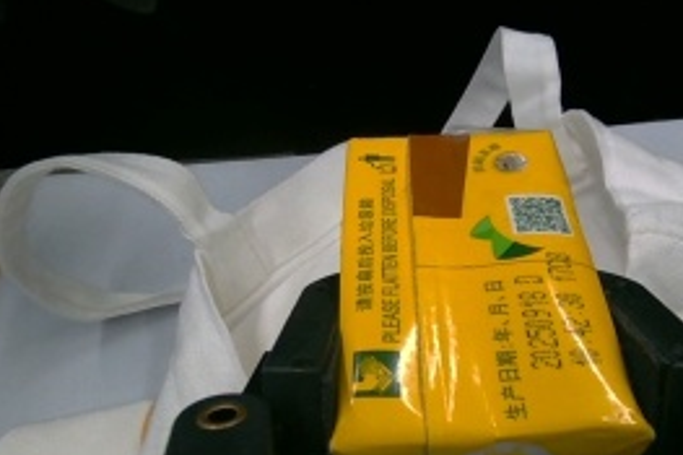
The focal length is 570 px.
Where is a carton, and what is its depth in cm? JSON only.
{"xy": [494, 432], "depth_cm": 6.1}
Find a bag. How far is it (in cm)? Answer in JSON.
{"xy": [673, 235], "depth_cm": 15.9}
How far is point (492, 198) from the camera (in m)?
0.084
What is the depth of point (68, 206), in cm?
33.6
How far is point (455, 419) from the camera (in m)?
0.061
